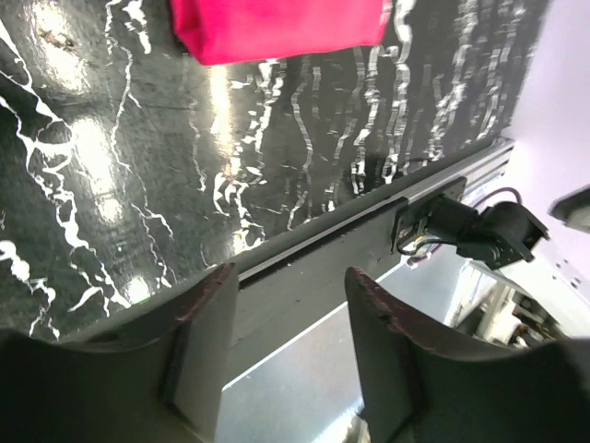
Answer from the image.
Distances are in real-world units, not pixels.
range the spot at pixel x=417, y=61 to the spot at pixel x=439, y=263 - 45 centimetres
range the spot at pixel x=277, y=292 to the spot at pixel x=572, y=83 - 63 centimetres
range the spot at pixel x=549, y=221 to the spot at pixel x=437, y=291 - 27 centimetres
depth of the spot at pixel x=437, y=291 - 80 centimetres
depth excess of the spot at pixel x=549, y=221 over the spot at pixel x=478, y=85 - 21 centimetres
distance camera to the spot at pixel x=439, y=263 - 73 centimetres
